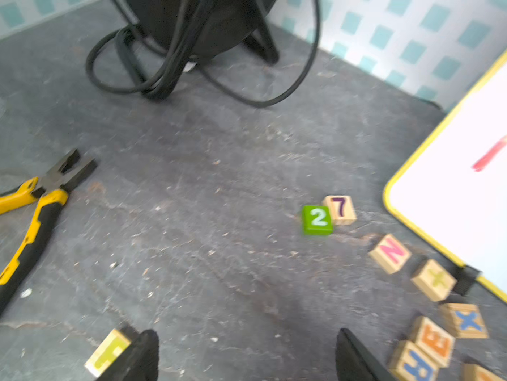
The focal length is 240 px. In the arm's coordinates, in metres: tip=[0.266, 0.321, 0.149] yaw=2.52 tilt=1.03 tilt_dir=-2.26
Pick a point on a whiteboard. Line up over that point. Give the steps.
Whiteboard: at (505, 209)
Going straight down, the gripper lands at: (230, 363)
Gap right in the picture: about 0.253 m
Gap up in the picture: about 0.120 m
Picture right, in the arm's axes = (cos(yaw), sin(yaw)) = (cos(2.52), sin(2.52)) = (-0.813, 0.582)
Picture up, in the arm's axes = (-sin(yaw), cos(yaw)) = (-0.582, -0.813)
Move = gap right * picture right + gap up * picture up = 0.253 * (-0.813, 0.582) + 0.120 * (-0.582, -0.813) = (-0.276, 0.050) m
New position = tip + move = (0.266, 0.321) + (-0.276, 0.050) = (-0.010, 0.371) m
Length of the move = sqrt((-0.276)^2 + 0.050^2) = 0.280 m
Lined up before the move (within 0.02 m)? 0.280 >= 0.02, so no
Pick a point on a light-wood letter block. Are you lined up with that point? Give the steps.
Light-wood letter block: at (416, 370)
Going straight down, the gripper lands at: (230, 363)
Gap right in the picture: about 0.164 m
Gap up in the picture: about -0.003 m
Picture right, in the arm's axes = (cos(yaw), sin(yaw)) = (cos(2.52), sin(2.52)) = (-0.813, 0.582)
Picture up, in the arm's axes = (-sin(yaw), cos(yaw)) = (-0.582, -0.813)
Move = gap right * picture right + gap up * picture up = 0.164 * (-0.813, 0.582) + (-0.003) * (-0.582, -0.813) = (-0.132, 0.098) m
New position = tip + move = (0.266, 0.321) + (-0.132, 0.098) = (0.134, 0.419) m
Length of the move = sqrt((-0.132)^2 + 0.098^2) = 0.164 m
Lined up (within 0.02 m)? 0.164 >= 0.02, so no
